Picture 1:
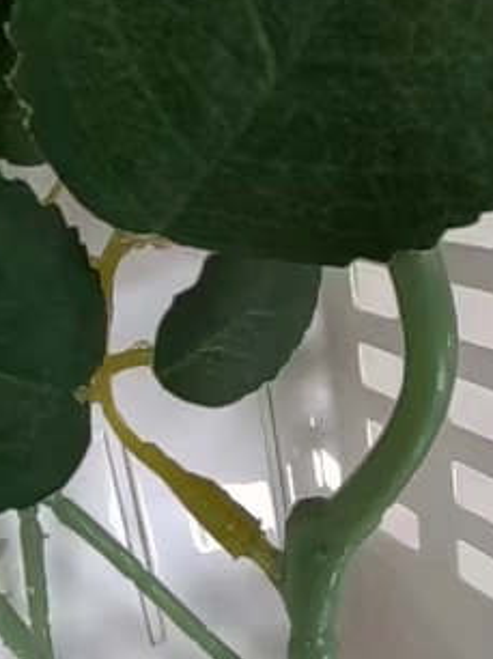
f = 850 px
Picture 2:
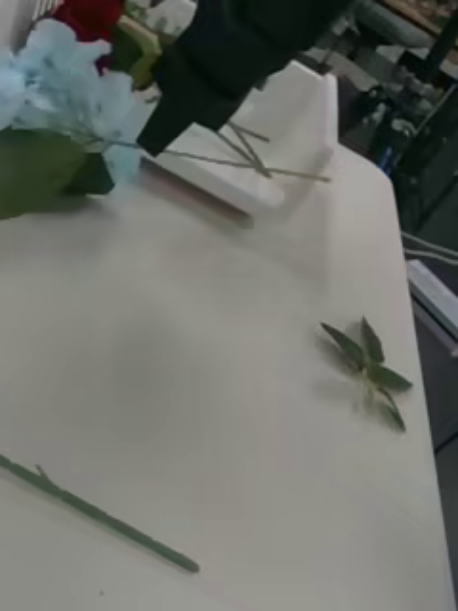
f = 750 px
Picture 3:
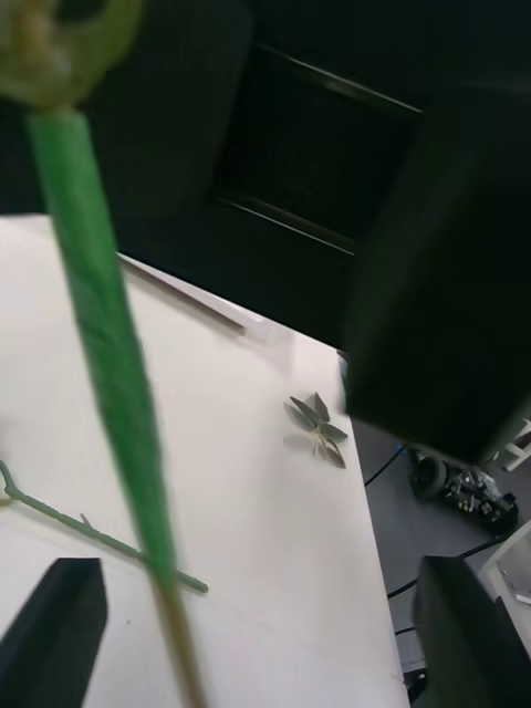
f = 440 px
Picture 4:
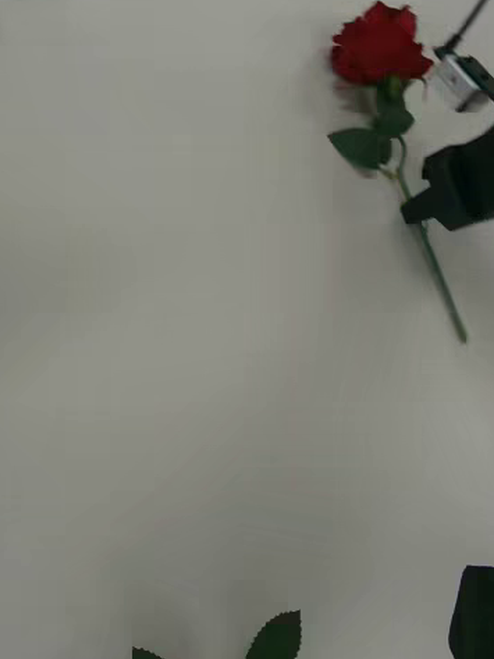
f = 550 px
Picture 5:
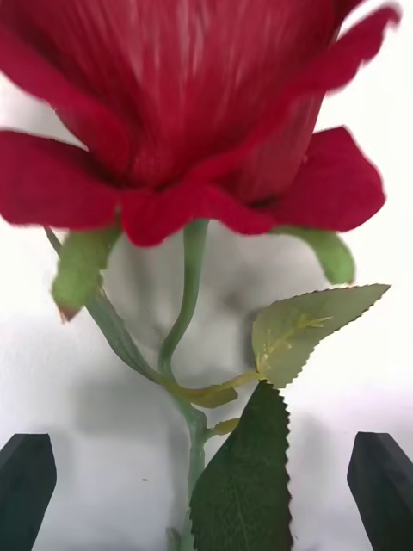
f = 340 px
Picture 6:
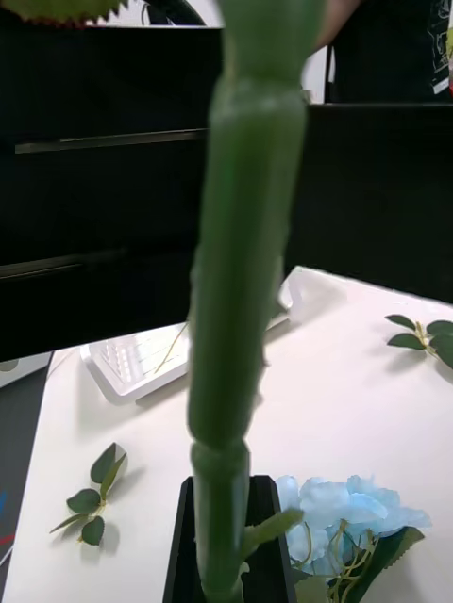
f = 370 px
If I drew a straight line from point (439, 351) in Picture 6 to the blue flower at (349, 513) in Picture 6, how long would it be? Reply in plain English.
Somewhere around 29.2 cm.
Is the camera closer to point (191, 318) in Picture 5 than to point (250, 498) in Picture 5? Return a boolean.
false
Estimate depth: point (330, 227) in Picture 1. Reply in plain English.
Roughly 7.6 cm from the viewpoint.
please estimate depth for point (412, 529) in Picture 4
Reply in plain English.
I'd estimate 42.1 cm.
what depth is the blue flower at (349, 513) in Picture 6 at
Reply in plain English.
The depth is 27.3 cm.
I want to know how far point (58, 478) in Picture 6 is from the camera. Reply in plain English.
Maybe 54.4 cm.
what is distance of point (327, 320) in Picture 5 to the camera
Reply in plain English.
11.7 cm or so.
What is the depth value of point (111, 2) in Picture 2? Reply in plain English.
I'd estimate 79.1 cm.
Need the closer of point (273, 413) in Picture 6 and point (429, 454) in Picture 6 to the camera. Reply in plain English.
The nearer one is point (429, 454) in Picture 6.
